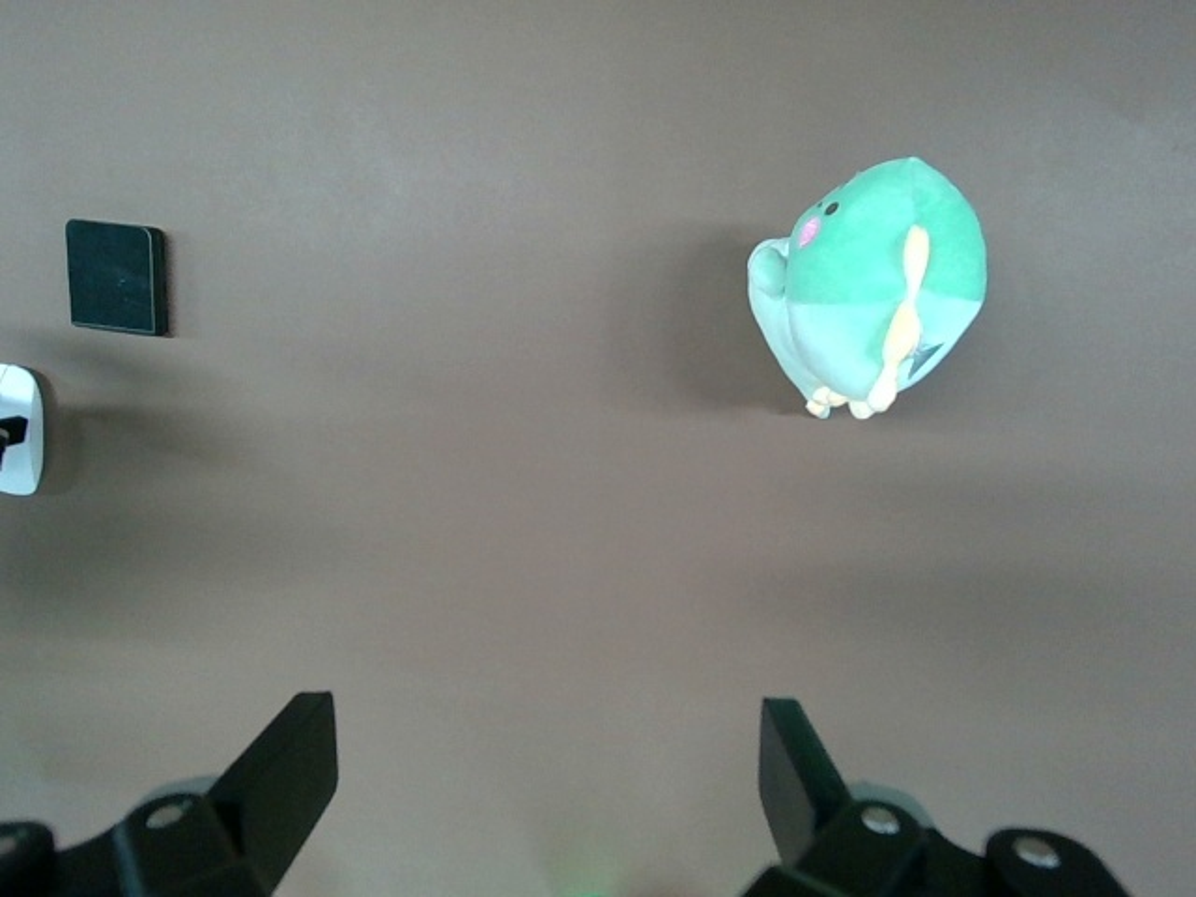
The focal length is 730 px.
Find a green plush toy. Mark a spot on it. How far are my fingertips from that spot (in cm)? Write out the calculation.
Where the fingertips would meet: pixel (555, 714), depth ≈ 16.4 cm
Green plush toy: pixel (869, 290), depth ≈ 36.6 cm
Ahead = object depth - fingertip depth = 36.6 - 16.4 = 20.2 cm
Right of the fingertips ≈ 14.7 cm
Down from the fingertips ≈ -14.2 cm
Straight-line distance = sqrt(ahead^2 + right^2 + down^2) = sqrt(20.2^2 + 14.7^2 + (-14.2)^2) = 28.7 cm
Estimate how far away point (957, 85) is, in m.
0.500
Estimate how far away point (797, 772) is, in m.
0.119
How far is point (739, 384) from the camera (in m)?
0.558
